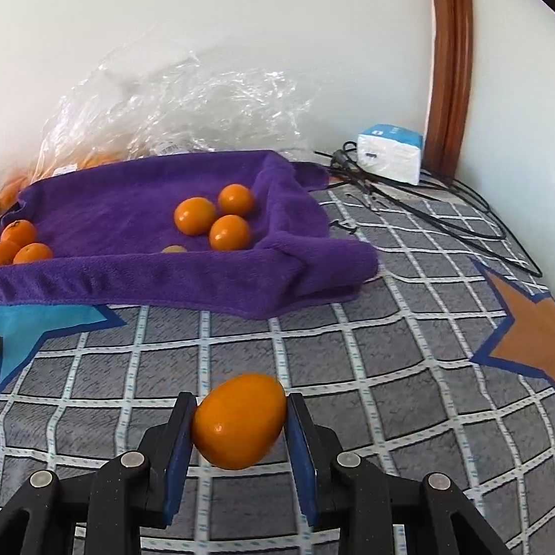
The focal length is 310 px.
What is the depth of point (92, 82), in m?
0.291
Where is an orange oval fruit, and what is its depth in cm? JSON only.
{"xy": [238, 421], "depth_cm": 9.9}
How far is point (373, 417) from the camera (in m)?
0.138
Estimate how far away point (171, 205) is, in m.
0.293
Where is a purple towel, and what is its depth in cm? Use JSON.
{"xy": [105, 221], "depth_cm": 28.5}
